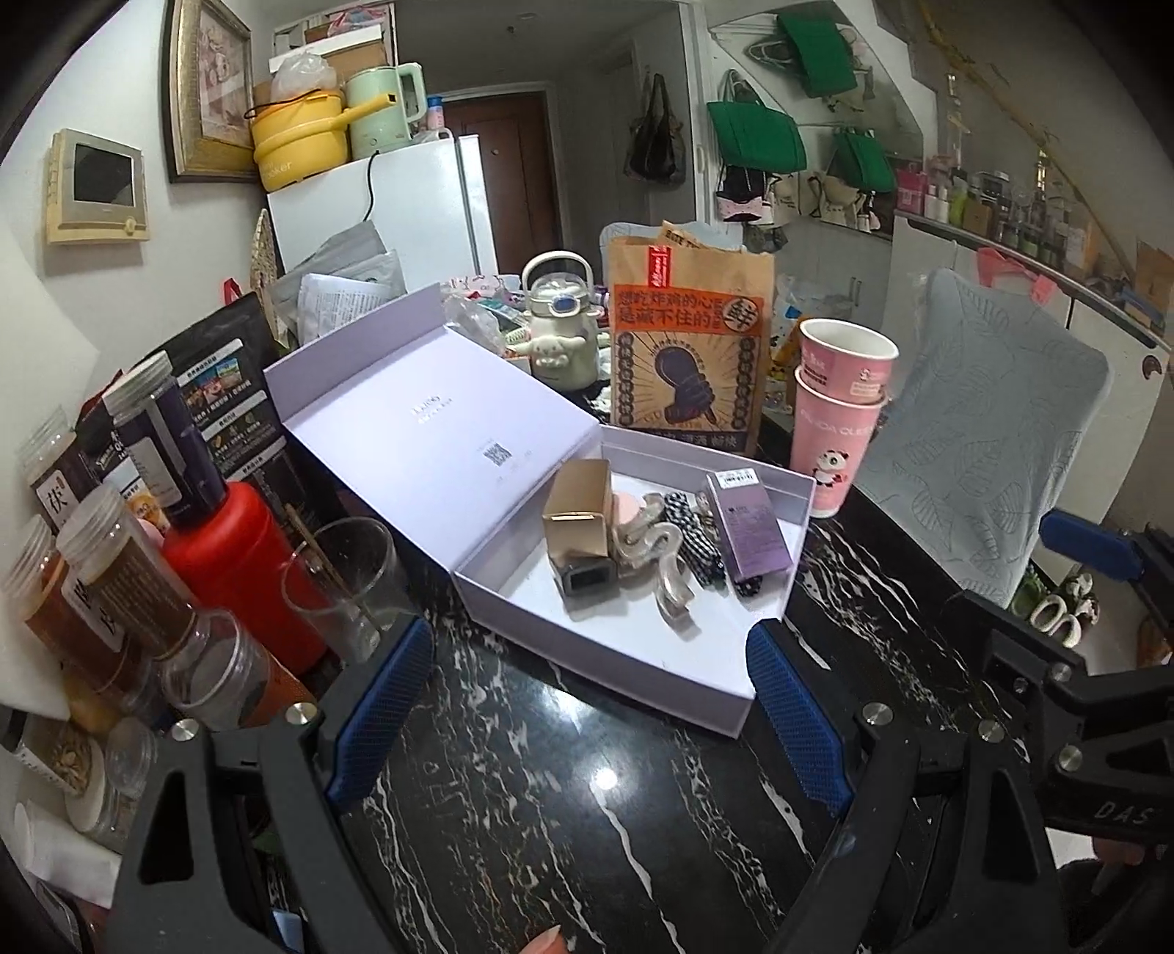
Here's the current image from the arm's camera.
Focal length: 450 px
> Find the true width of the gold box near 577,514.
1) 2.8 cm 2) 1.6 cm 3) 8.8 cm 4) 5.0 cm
4) 5.0 cm
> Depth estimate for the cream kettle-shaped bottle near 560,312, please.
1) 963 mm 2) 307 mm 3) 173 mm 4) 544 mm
4) 544 mm
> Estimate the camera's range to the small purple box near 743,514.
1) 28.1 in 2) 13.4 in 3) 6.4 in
2) 13.4 in
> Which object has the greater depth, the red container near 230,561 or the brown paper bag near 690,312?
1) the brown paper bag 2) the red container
1) the brown paper bag
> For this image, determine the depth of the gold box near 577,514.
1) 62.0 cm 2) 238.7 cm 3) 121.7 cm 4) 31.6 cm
4) 31.6 cm
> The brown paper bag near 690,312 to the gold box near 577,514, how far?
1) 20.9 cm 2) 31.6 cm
1) 20.9 cm
